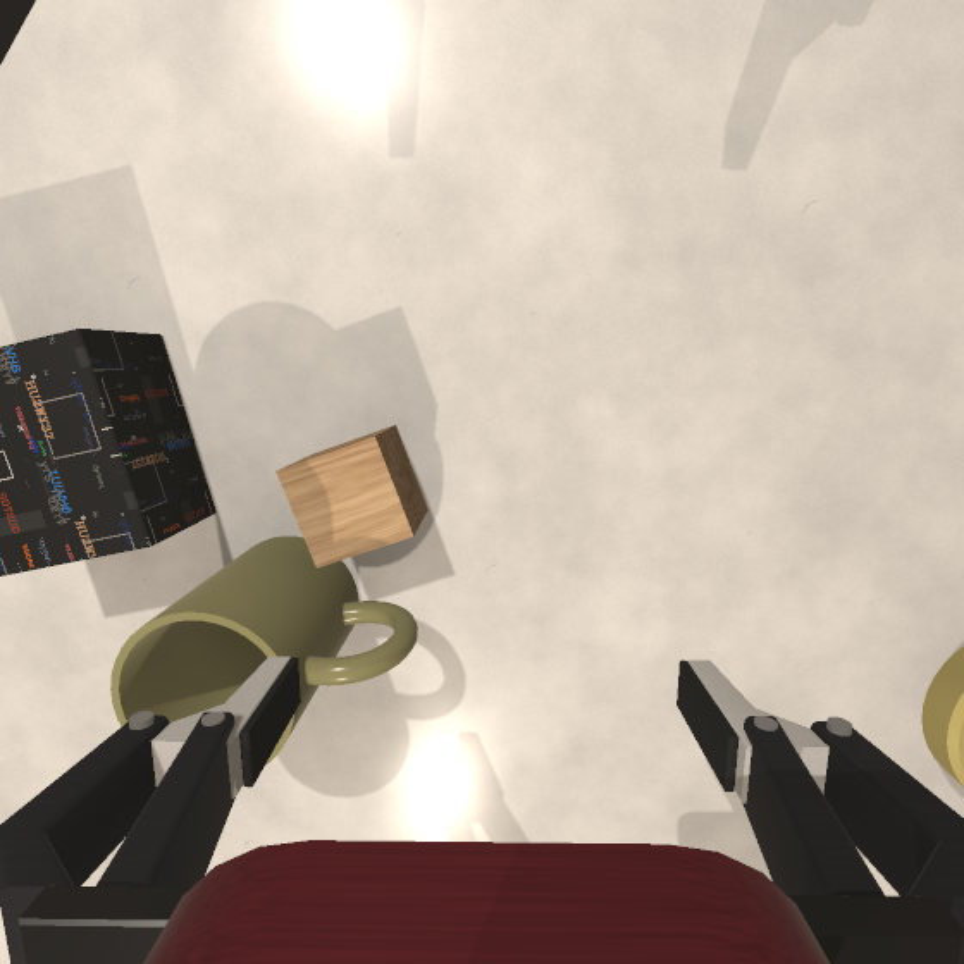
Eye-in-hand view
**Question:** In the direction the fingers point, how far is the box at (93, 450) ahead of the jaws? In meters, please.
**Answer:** about 0.078 m

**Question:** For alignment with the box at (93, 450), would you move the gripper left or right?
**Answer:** left

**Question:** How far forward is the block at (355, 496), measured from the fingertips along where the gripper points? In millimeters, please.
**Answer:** about 86 mm

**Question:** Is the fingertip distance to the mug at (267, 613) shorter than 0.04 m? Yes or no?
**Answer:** no

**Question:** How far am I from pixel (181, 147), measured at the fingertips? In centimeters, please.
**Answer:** about 25.4 cm

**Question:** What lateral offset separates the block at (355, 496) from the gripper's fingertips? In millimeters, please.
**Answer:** 53 mm left

